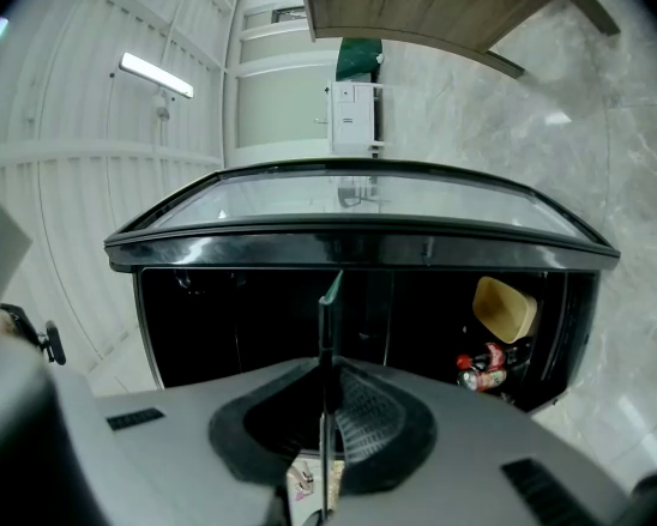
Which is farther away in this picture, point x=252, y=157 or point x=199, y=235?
Point x=252, y=157.
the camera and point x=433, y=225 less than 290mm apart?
Yes.
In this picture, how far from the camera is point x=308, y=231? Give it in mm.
150mm.
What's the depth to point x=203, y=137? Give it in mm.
2262mm.
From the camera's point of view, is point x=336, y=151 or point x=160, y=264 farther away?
Point x=336, y=151.
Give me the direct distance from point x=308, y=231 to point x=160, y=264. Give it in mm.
197mm.
